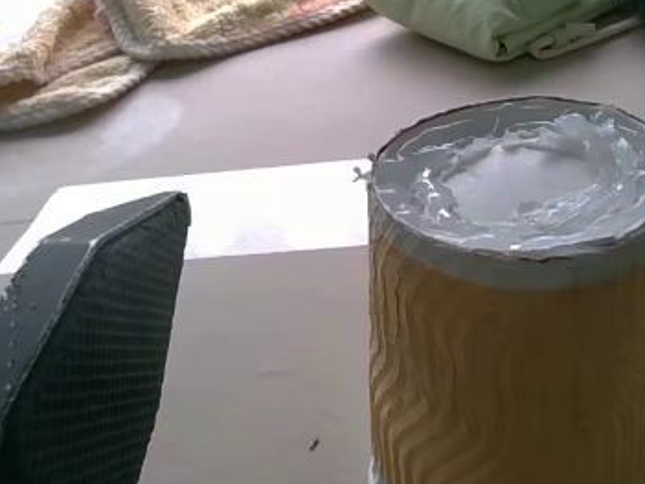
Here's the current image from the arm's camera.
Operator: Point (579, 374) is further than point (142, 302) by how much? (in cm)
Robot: Approximately 3.0 cm.
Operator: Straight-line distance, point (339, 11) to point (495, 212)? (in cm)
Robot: Approximately 34.7 cm.
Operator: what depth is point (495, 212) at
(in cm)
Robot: Approximately 11.8 cm.
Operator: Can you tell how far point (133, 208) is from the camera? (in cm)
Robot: Approximately 9.0 cm.
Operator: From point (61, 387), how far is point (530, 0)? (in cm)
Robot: Approximately 32.8 cm.
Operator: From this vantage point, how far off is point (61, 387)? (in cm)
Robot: Approximately 6.8 cm.
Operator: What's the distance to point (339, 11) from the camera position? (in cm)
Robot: Approximately 43.7 cm.
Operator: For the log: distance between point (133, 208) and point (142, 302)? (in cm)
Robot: Approximately 1.2 cm.
